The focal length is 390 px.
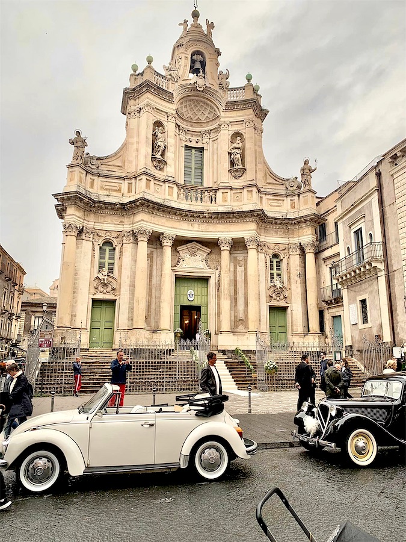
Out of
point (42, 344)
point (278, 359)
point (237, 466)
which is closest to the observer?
point (237, 466)

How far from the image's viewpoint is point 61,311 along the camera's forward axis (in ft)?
72.8

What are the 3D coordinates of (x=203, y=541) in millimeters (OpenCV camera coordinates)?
(0, 2588, 3752)

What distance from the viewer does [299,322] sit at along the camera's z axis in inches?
1023

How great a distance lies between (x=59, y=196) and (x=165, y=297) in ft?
29.1

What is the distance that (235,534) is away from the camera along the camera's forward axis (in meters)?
3.90

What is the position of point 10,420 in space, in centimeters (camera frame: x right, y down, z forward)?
(-340, 263, 692)

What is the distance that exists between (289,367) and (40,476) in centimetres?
1622

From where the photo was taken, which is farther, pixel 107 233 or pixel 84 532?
pixel 107 233

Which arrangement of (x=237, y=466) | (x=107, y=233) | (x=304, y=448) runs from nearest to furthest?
(x=237, y=466), (x=304, y=448), (x=107, y=233)

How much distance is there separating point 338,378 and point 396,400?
2543 mm

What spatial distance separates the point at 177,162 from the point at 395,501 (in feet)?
83.9

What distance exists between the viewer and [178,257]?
2614cm

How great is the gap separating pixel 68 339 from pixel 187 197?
1195 cm

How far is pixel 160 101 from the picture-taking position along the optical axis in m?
26.9

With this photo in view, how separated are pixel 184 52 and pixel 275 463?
29.8m

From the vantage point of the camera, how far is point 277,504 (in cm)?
473

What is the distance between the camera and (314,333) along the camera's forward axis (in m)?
25.4

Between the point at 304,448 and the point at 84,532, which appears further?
the point at 304,448

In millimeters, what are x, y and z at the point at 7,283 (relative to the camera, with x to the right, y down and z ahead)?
(-22850, 1441, 45719)

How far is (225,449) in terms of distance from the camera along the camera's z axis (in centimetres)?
565

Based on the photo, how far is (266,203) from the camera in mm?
27797

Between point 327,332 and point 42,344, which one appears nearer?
point 42,344
